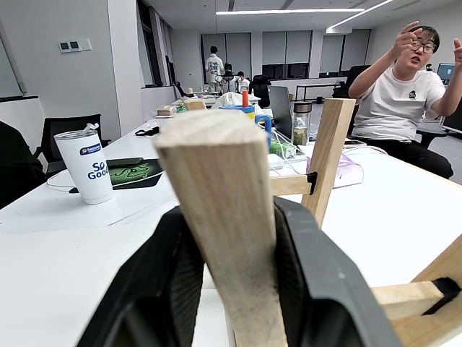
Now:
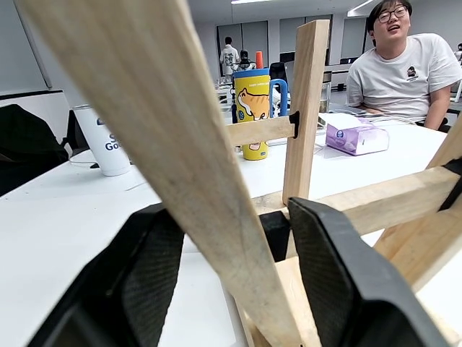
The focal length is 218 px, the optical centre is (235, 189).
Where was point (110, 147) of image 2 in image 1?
[92, 176]
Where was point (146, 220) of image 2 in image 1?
on the gripper
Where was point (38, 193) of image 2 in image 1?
[14, 225]
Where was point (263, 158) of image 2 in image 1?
hidden
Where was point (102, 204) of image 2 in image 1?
[84, 242]
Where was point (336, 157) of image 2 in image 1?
hidden
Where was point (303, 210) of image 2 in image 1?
on the gripper
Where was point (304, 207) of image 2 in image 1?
on the gripper
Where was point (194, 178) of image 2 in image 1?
moved
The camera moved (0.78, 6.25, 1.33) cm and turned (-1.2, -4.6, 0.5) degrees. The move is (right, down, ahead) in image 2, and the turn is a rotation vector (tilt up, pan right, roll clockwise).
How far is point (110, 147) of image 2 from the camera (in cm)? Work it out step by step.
In image 1: (92, 176)
Lens distortion: small
With the camera's turn undone = (92, 176) rotated by (1.2, 4.6, -0.5) degrees = (116, 173)
Shift in y = 173 - 147 = 26 px
Pixels from centre = 173 - 189 = -16 px
Depth = (focal length * move down - pixels from centre * move ahead) / shift = (218 * 6.25 - (-16) * 1.33) / 26 = (1362.5 - (-21.28)) / 26 = 1383.78 / 26 = 53.2 cm
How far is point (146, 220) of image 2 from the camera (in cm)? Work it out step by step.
In image 1: it moves with the camera, so can't triangulate
Estimated depth: about 7.0 cm
